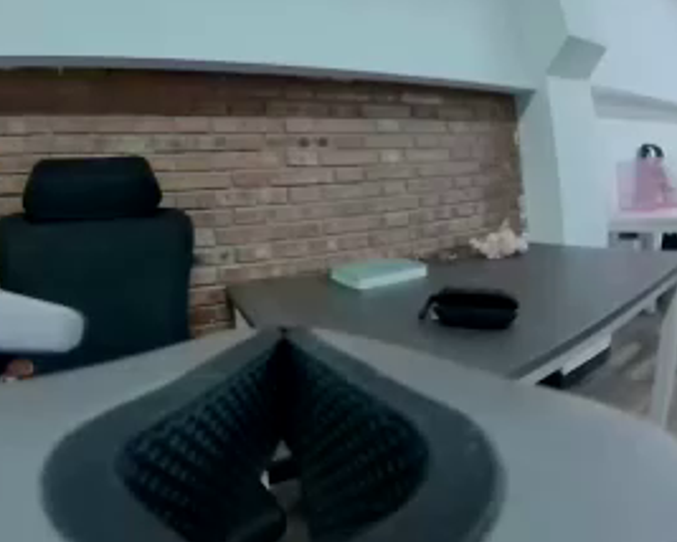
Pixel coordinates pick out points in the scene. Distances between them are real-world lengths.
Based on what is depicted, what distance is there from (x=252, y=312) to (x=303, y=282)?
28.9 centimetres

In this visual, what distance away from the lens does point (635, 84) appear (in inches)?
80.34

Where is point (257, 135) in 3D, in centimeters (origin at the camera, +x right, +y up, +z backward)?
(-25.7, 42.1, -114.0)

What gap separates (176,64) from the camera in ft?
2.96

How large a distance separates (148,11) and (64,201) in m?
0.57

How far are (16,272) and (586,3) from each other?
2466 mm

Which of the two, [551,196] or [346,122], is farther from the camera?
[551,196]

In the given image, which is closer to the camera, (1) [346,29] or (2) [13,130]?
(2) [13,130]

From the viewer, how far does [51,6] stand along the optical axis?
0.67 meters

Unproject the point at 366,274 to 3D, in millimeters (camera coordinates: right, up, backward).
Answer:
(80, -12, -1138)

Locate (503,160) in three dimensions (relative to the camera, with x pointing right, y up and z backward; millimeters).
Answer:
(780, 474, -1689)

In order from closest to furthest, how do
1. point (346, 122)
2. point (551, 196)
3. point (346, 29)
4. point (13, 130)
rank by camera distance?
point (13, 130) → point (346, 29) → point (346, 122) → point (551, 196)

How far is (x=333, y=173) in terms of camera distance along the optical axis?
1.29 meters

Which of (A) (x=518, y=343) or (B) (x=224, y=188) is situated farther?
(B) (x=224, y=188)

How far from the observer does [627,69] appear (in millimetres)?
1989

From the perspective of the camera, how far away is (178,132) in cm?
102.6

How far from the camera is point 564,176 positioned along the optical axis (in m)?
1.62

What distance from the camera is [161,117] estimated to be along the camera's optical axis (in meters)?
0.99

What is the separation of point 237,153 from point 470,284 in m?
0.79

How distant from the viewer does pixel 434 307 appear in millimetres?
814

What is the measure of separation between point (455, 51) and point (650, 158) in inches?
84.88

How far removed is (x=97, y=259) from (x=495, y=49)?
1686 mm

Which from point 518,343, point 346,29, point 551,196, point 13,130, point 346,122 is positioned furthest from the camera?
point 551,196
